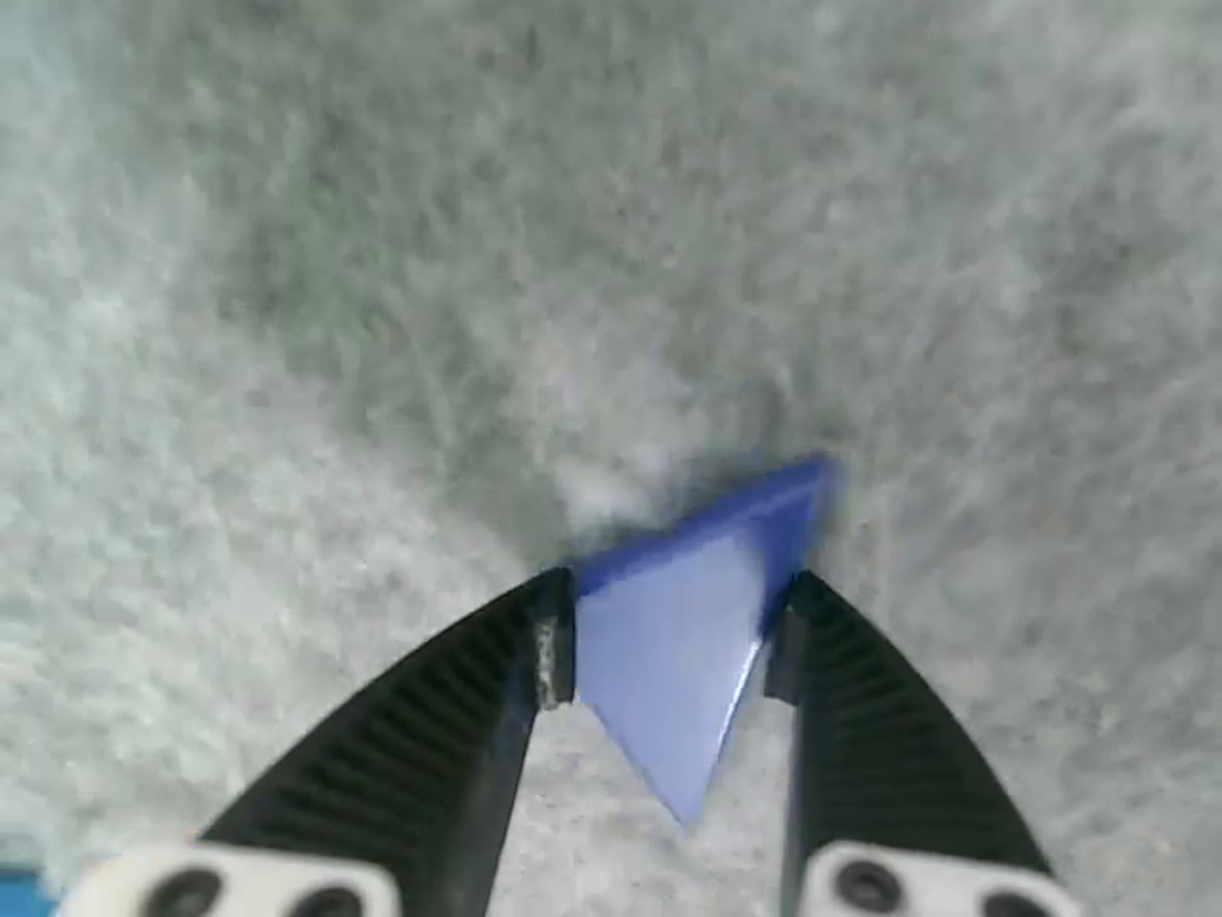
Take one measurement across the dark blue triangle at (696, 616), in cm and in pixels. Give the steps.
Actual span ≈ 2.9 cm
Endpoints: (575, 566), (762, 644)
Span in pixels = √((762 − 575)² + (644 − 566)²) = 203 px
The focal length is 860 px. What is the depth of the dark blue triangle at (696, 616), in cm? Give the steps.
Depth = focal length × actual span ÷ span in pixels = 860 × 2.9 ÷ 203 = 12.3 cm
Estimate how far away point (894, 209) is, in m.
0.101
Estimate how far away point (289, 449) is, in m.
0.117
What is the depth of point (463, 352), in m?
0.110
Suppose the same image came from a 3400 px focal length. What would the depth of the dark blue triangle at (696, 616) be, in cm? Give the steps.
Depth = focal length × actual span ÷ span in pixels = 3400 × 2.9 ÷ 203 = 48.6 cm
